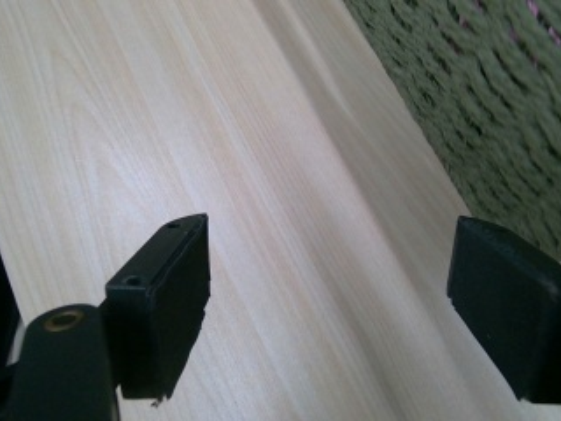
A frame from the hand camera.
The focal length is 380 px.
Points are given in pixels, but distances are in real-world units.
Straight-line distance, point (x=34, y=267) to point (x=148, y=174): 77 mm.
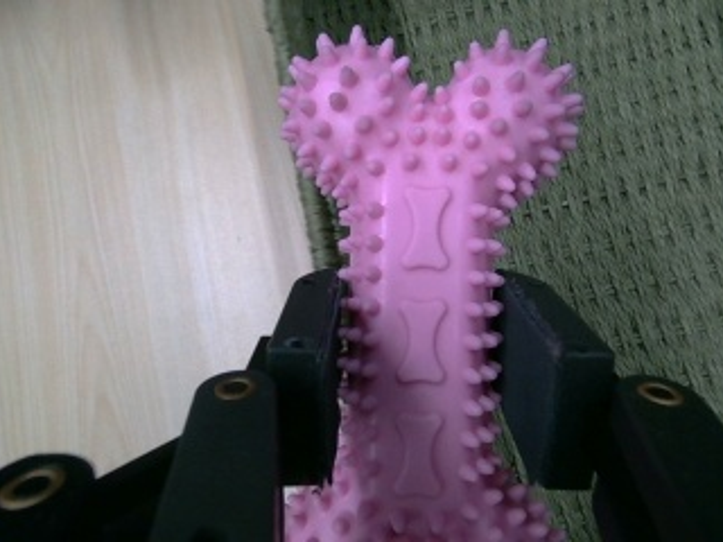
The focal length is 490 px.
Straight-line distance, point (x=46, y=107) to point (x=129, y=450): 232 mm.
